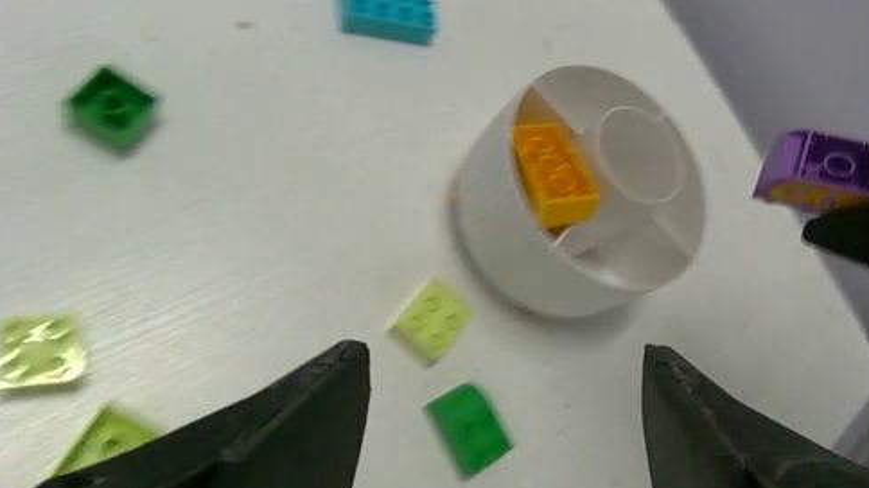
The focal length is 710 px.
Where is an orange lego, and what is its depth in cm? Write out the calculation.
Position in the image: (561, 185)
Endpoints: (534, 124), (575, 223)
Size in pixels = √((575 - 534)² + (223 - 124)²) = 107 px
Physical size ≈ 6.4 cm
Distance from the camera = focal length · physical size / size in pixels = 710 · 6.4 / 107 = 42.5 cm
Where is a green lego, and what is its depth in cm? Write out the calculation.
Position in the image: (464, 415)
Endpoints: (451, 392), (490, 463)
Size in pixels = √((490 - 451)² + (463 - 392)²) = 81 px
Physical size ≈ 4.7 cm
Distance from the camera = focal length · physical size / size in pixels = 710 · 4.7 / 81 = 41.2 cm
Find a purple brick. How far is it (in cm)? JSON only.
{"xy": [812, 171], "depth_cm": 30.7}
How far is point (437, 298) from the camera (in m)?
0.422
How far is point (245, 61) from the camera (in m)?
0.427
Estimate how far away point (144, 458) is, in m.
0.085
